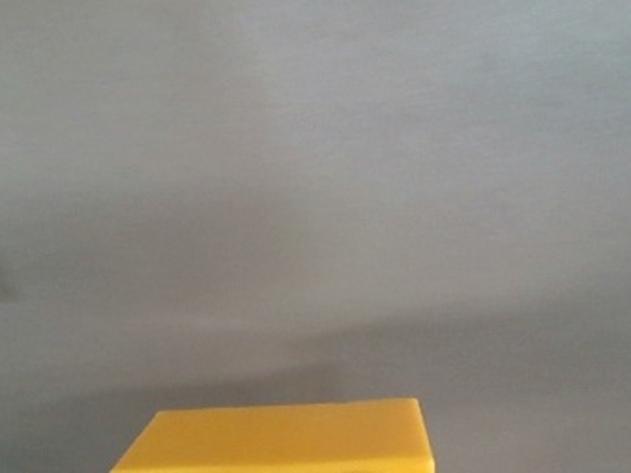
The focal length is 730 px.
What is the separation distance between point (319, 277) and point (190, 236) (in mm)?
42

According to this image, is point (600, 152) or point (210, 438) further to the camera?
point (600, 152)

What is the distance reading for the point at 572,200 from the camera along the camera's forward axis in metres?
0.232

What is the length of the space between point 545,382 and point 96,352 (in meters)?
0.147

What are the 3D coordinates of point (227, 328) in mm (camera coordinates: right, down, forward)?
(-28, 29, 228)

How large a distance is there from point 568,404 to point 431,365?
5.0 cm

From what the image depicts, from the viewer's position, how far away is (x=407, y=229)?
0.751 feet

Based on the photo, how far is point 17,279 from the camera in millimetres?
221

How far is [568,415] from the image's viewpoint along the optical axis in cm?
24.2

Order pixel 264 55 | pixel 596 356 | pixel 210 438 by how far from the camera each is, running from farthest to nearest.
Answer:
1. pixel 596 356
2. pixel 264 55
3. pixel 210 438

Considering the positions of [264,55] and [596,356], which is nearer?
[264,55]

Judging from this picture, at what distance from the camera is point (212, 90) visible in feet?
0.716

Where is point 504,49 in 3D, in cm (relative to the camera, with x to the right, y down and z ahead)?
(5.8, -5.7, 22.4)

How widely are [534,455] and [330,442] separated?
0.411ft

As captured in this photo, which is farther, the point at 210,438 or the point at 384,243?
the point at 384,243

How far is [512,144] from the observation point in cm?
22.8

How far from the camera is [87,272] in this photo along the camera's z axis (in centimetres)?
22.3

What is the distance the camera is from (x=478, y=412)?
239 millimetres

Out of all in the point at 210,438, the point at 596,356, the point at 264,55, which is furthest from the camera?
the point at 596,356

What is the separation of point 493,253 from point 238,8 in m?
0.109

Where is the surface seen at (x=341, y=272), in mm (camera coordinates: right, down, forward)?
(8, 11, 229)

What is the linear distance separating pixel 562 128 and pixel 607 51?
0.089ft

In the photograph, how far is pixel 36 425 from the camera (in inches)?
8.95
